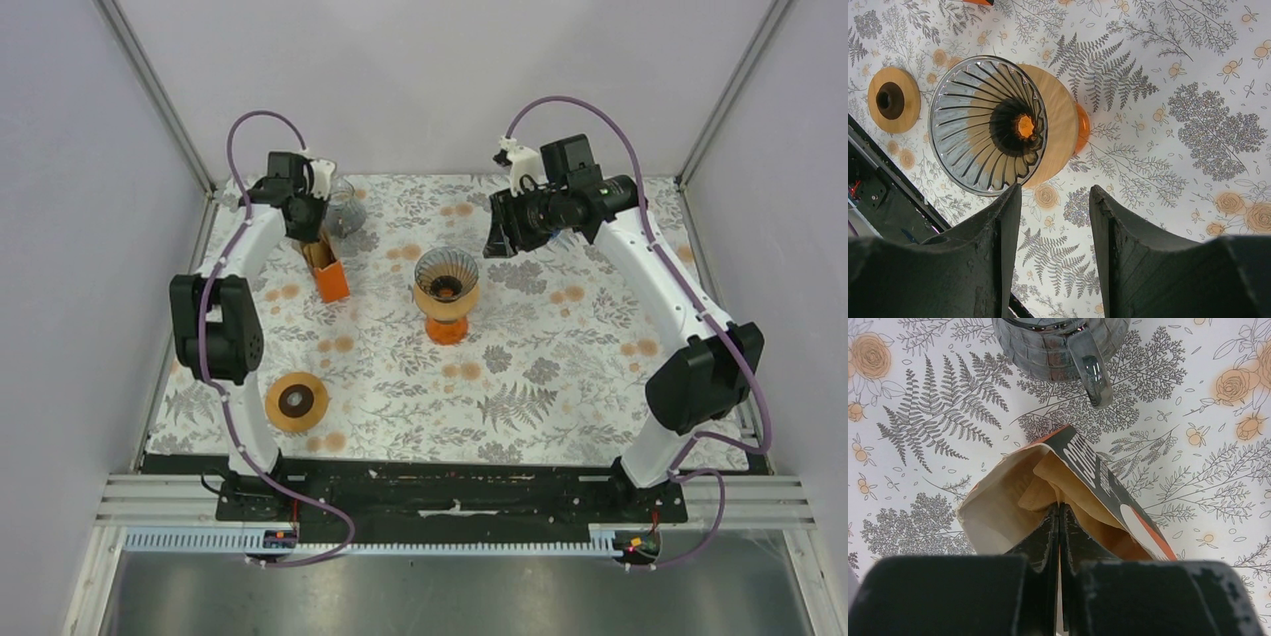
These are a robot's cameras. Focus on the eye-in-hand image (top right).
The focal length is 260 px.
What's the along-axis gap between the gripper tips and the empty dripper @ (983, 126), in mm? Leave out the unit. 107
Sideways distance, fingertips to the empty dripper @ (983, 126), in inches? left by 2.8
